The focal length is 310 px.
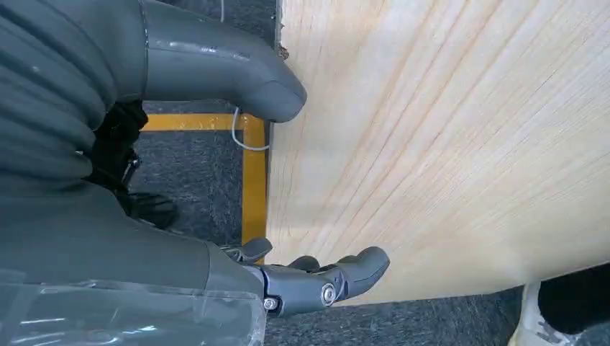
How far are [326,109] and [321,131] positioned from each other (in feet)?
0.049

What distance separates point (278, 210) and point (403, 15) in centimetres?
15.0

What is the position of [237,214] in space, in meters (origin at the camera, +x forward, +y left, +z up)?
(0.777, 0.169, -0.098)

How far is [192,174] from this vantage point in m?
0.799

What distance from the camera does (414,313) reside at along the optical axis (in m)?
0.741

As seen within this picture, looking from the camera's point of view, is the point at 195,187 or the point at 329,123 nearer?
the point at 329,123

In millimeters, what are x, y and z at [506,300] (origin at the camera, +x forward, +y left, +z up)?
(809, -528, -330)

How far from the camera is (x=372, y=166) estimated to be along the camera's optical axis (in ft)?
0.609

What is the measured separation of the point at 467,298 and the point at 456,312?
0.052 metres

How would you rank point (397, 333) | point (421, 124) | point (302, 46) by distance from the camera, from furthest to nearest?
1. point (397, 333)
2. point (421, 124)
3. point (302, 46)

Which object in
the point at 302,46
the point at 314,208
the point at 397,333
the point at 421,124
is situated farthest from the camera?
the point at 397,333

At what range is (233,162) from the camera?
0.844 metres

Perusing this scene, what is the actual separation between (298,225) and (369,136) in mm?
115

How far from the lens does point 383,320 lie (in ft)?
2.358

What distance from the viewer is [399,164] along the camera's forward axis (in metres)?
0.187

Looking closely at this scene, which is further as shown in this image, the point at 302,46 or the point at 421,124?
the point at 421,124

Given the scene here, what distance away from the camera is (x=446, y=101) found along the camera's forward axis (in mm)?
143

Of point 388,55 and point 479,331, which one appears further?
point 479,331

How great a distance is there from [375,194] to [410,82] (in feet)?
0.334

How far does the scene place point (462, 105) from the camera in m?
0.147

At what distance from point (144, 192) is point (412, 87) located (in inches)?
29.71

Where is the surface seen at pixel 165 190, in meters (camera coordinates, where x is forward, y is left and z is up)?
(0.762, 0.343, -0.038)

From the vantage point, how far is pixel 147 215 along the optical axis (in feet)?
2.347
